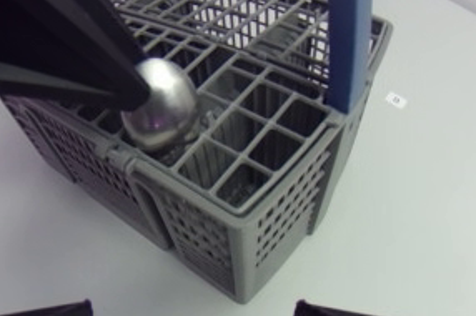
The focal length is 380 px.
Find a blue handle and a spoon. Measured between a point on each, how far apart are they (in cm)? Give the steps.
Blue handle: at (348, 25), depth: about 10.8 cm
Spoon: at (158, 103), depth: about 12.7 cm
Difference in the image plane: about 6.8 cm
Depth difference = 12.7 - 10.8 = 1.9 cm
Distance = sqrt(difference in the image plane^2 + depth difference^2) = sqrt(6.8^2 + 1.9^2) = 7.1 cm
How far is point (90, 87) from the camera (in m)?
0.105
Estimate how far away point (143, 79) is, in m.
0.119
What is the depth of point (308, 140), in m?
0.133
